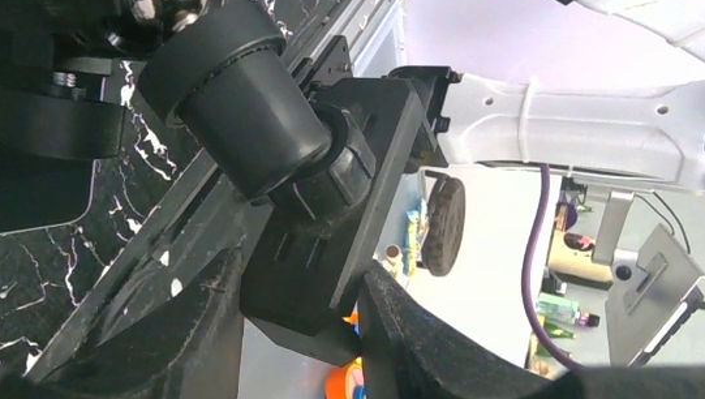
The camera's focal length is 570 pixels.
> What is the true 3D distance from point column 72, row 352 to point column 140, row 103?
6.2 inches.
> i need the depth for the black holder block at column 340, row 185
4.8 inches.
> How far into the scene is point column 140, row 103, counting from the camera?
13.6 inches.
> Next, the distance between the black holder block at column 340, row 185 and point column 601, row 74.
28.1 inches.
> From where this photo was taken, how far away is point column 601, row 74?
29.2 inches.
